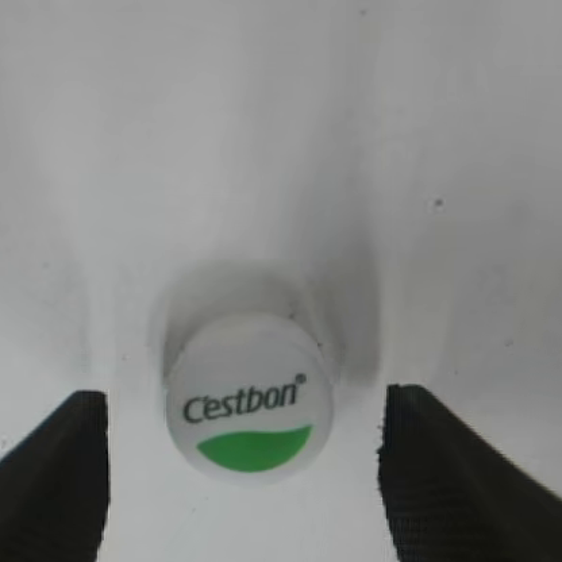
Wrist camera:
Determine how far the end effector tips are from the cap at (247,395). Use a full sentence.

From the fingertips, the distance to the cap at (247,395) comes to 1.0 cm.

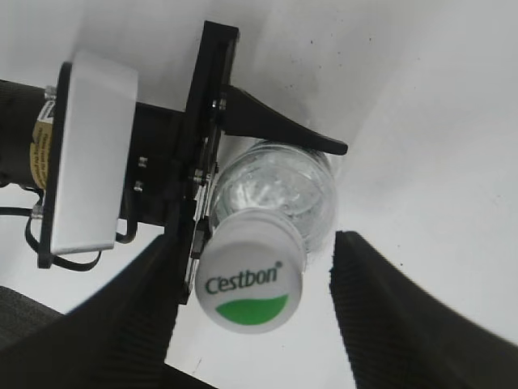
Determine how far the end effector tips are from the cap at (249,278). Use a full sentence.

From the fingertips, the distance to the cap at (249,278) comes to 0.7 cm.

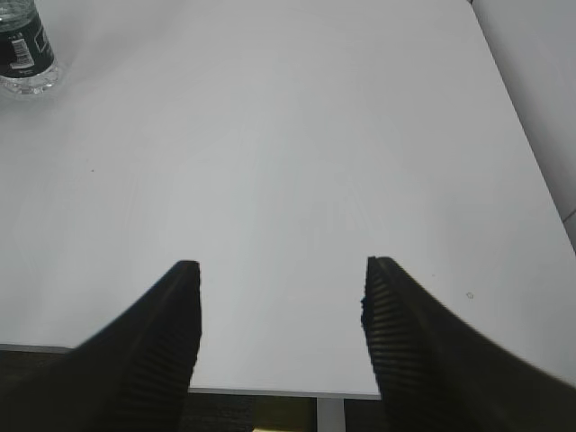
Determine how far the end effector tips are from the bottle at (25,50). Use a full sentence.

From the fingertips, the distance to the bottle at (25,50) comes to 39.4 cm.

